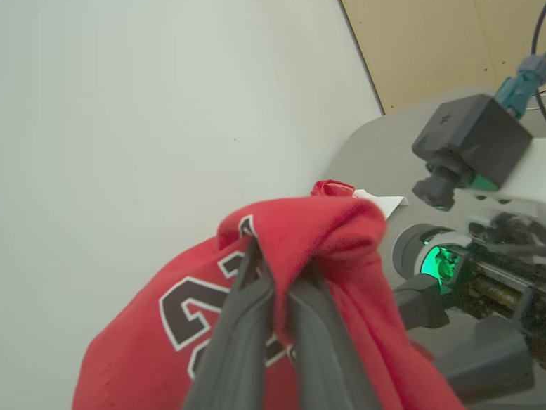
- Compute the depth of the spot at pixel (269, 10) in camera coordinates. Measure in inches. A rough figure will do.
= 40
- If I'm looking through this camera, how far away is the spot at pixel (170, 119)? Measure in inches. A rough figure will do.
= 26
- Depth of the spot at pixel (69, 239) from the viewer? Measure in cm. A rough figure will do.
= 50
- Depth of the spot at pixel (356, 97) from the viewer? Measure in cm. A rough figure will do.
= 143
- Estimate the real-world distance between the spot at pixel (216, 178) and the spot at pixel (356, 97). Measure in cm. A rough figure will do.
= 92
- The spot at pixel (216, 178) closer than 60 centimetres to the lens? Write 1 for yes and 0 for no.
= 0
